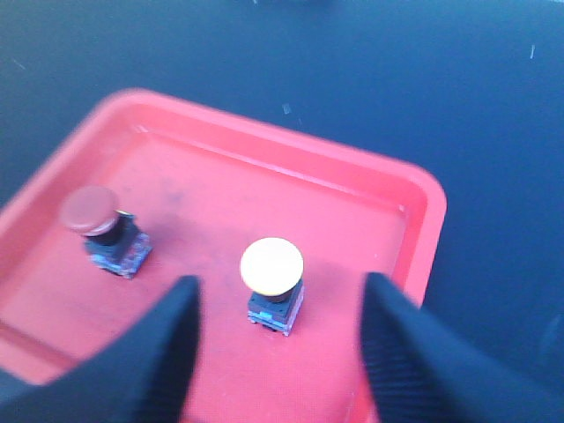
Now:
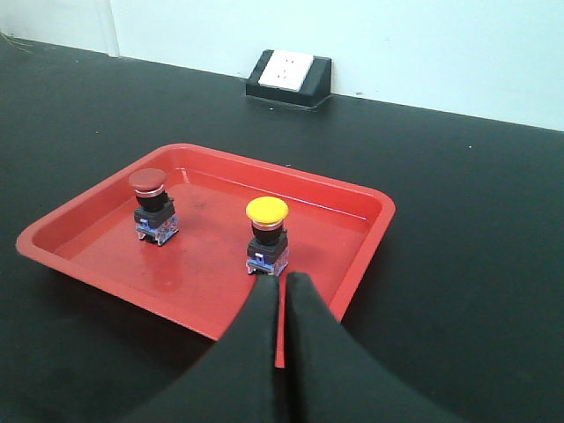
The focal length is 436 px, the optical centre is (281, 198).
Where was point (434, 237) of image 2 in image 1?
[496, 230]
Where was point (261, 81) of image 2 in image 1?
out of view
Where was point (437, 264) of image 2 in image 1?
[505, 282]
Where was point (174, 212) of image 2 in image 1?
[139, 232]
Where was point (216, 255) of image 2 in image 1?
[206, 289]
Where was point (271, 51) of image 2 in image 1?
out of view
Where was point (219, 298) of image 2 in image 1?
[218, 370]
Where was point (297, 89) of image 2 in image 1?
out of view
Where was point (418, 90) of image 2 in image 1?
out of view
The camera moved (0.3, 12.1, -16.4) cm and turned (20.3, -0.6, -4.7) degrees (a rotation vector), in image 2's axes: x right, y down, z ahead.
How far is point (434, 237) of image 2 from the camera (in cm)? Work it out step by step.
In image 1: (496, 230)
Lens distortion: small
Corrected for the turn = (496, 230) rotated by (-20.3, 0.6, 4.7) degrees = (514, 418)
Disparity in y = 418 − 237 = 181 px
Pixels from centre = 418 − 198 = 220 px
Depth = (focal length × move down − pixels from centre × move ahead) ÷ disparity = (436 × 12.1 − 220 × (-16.4)) ÷ 181 = (5275.6 − (-3608)) ÷ 181 = 8883.6 ÷ 181 = 49.1 cm
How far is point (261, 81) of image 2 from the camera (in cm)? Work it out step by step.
In image 1: out of view, so can't triangulate
Depth ≈ 84.3 cm
